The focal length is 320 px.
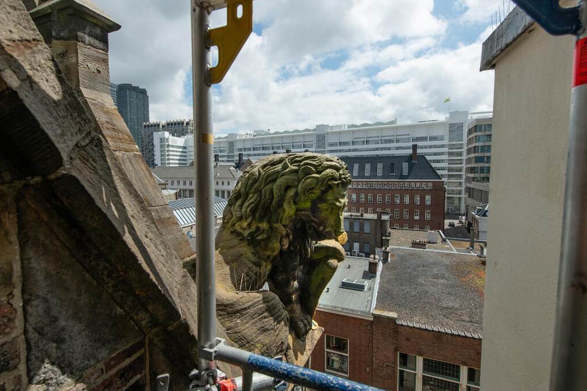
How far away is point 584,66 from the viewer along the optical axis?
2.54ft

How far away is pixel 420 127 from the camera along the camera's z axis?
64.5 meters

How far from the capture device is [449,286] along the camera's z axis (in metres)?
12.2

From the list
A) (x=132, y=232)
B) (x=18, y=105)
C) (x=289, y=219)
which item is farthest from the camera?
(x=289, y=219)

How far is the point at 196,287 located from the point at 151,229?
1.43ft

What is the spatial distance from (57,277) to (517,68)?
9.34 feet

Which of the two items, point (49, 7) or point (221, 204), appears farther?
point (221, 204)

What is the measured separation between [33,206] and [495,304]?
3.01m

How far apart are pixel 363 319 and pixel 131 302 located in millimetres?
10907

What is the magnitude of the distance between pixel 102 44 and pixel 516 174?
289 centimetres

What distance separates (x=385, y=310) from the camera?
11.2 meters

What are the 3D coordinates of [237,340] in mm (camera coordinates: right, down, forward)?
(-407, 1042, 2293)

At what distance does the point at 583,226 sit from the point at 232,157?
78233 millimetres

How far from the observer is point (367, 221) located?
25.9 m

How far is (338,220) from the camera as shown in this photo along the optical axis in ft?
11.1

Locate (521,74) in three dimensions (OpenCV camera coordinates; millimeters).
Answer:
(1483, -788, 2203)

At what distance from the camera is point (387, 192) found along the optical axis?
3492cm

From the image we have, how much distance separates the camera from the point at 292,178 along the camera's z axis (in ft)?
10.2

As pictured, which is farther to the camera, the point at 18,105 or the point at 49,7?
the point at 49,7

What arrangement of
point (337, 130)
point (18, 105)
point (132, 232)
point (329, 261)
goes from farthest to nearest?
point (337, 130) > point (329, 261) > point (132, 232) > point (18, 105)

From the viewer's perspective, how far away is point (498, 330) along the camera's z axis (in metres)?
2.52

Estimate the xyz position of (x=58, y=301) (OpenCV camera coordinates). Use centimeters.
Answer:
(-82, 37, 107)

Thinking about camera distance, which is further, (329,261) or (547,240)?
(329,261)
